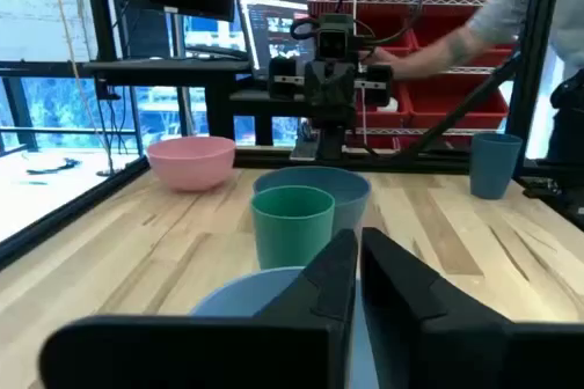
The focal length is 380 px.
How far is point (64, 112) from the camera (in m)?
2.888
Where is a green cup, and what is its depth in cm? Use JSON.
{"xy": [291, 208], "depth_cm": 36.7}
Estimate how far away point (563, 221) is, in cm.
56.1
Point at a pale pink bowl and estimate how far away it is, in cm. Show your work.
Location: (191, 161)
Edges: (150, 163), (232, 163)
Apparent size = 232 - 150 = 82 px
Real size ~ 13.1 cm
Distance = focal length * real size / apparent size = 380 * 13.1 / 82 = 60.7 cm
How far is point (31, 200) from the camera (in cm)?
245.5
